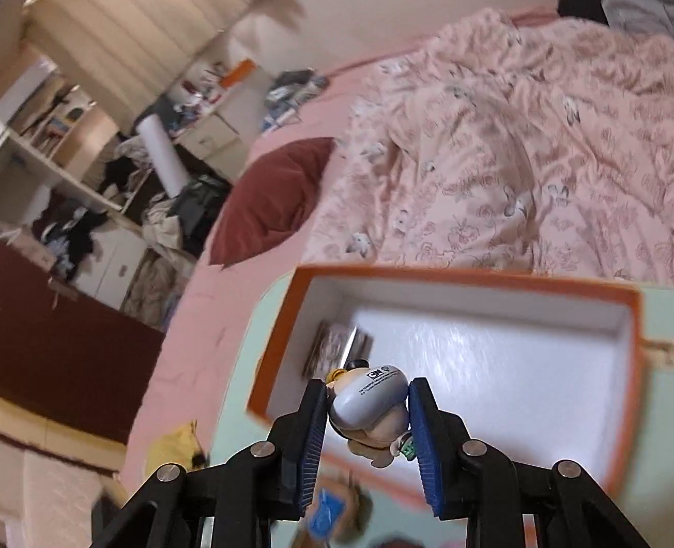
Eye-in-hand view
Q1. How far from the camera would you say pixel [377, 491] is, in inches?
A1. around 7.7 in

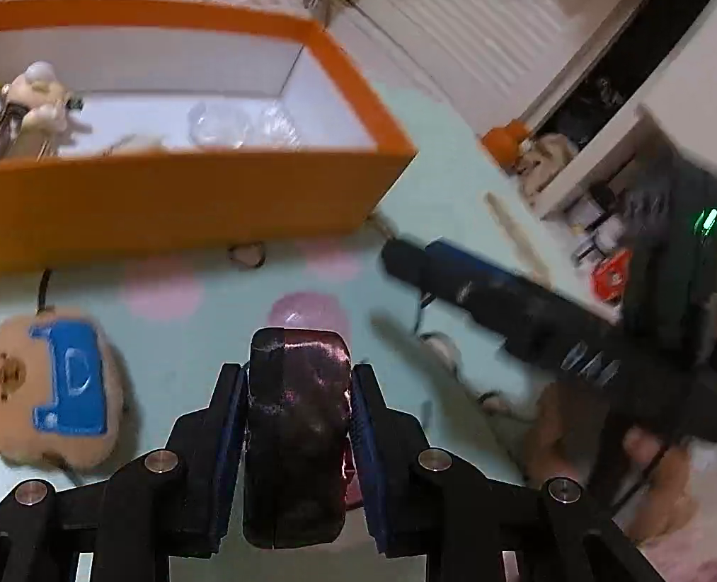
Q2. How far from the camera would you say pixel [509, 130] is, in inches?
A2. around 28.6 in

